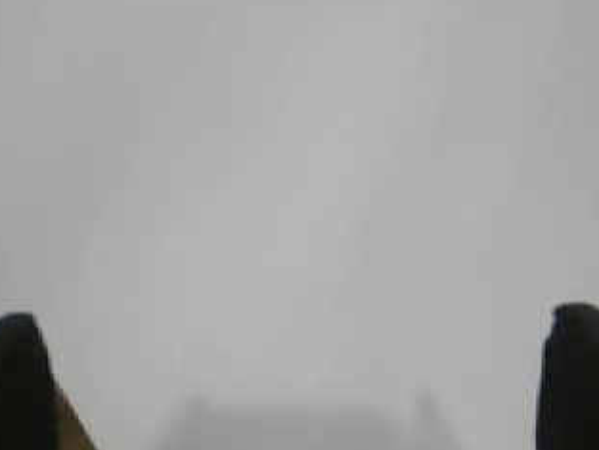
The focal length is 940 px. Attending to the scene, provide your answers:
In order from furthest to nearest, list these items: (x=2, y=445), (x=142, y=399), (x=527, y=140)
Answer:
(x=527, y=140) → (x=142, y=399) → (x=2, y=445)

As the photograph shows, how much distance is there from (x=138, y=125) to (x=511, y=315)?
14.8 centimetres

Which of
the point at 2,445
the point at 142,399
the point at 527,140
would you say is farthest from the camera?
the point at 527,140

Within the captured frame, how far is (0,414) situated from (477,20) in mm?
308

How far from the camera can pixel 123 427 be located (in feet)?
0.945

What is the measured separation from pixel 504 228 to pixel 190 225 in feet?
0.356

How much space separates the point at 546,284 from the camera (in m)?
0.315

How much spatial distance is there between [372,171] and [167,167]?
73 mm

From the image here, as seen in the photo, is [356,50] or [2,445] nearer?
[2,445]

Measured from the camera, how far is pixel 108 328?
30.3 cm

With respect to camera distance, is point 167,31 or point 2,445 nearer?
point 2,445

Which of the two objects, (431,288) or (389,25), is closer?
(431,288)

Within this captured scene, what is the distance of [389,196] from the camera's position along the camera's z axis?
13.02 inches

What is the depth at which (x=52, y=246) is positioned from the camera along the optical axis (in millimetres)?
317

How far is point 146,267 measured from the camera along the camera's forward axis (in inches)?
12.38

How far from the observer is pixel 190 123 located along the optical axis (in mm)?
344

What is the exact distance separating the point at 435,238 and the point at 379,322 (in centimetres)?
3.8

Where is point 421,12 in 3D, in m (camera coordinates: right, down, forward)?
(0.049, -0.086, 0.375)

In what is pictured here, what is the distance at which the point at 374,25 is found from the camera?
0.371 meters

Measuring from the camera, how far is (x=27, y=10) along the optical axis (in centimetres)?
36.9

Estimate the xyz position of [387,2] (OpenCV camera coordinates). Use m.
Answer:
(0.036, -0.090, 0.377)

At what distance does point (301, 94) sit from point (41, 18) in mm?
108

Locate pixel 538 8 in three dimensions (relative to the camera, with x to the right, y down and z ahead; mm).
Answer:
(97, -88, 378)
